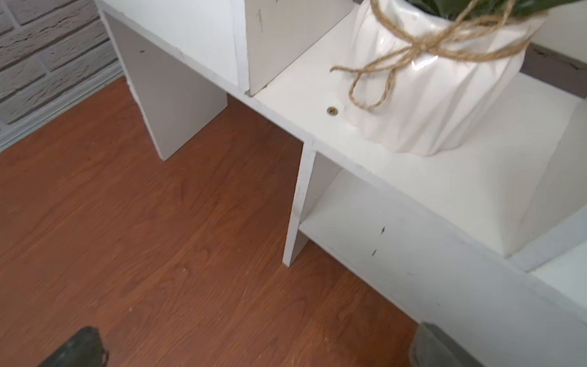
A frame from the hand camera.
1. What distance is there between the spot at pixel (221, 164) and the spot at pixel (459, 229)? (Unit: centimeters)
About 36.0 cm
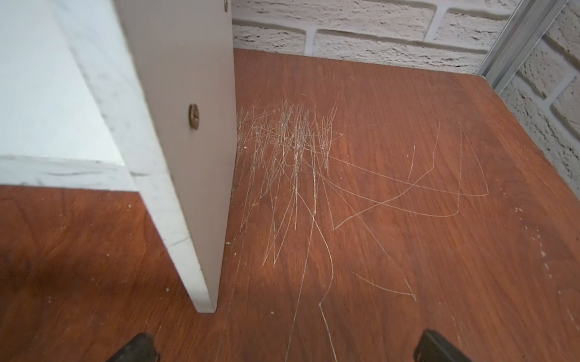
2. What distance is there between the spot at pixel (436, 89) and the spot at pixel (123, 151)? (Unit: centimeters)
About 38.9 cm
